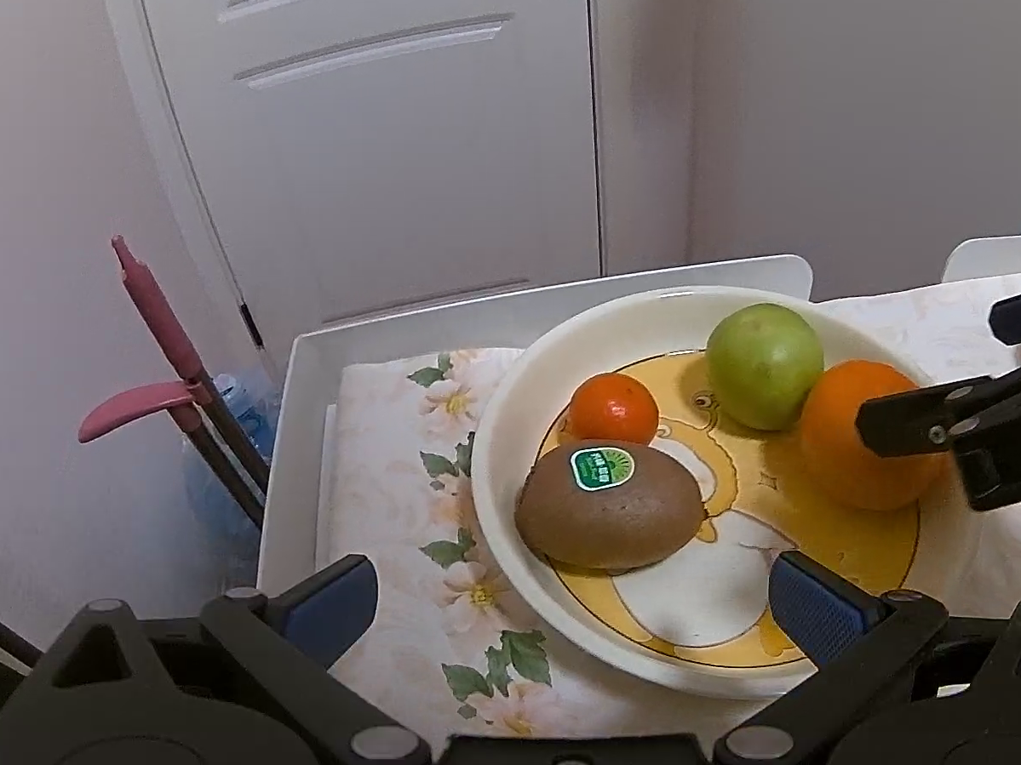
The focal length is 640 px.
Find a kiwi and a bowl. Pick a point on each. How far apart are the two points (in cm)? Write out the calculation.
Kiwi: pixel (598, 504), depth ≈ 20.6 cm
Bowl: pixel (688, 623), depth ≈ 21.0 cm
Gap in the image plane ≈ 5.4 cm
Depth gap = 21.0 - 20.6 = 0.4 cm
Straight-line distance = √(gap in the image plane² + depth gap²) = √(5.4² + 0.4²) = 5.4 cm
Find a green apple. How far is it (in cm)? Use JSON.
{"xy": [763, 354], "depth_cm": 24.4}
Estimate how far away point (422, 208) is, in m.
1.14
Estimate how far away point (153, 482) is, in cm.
81.7
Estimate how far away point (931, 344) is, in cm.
31.4
